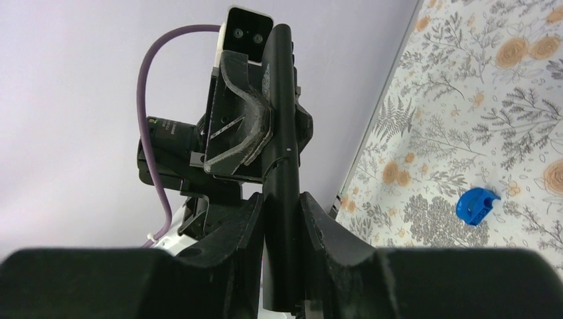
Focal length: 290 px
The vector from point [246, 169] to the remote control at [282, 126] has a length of 3 inches.
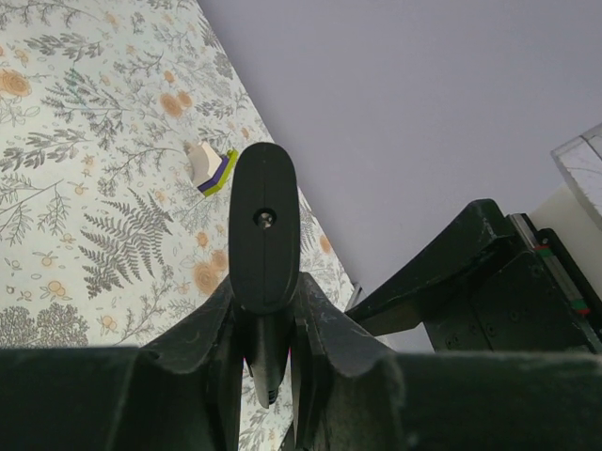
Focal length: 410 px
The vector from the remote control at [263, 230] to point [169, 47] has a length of 26 inches.
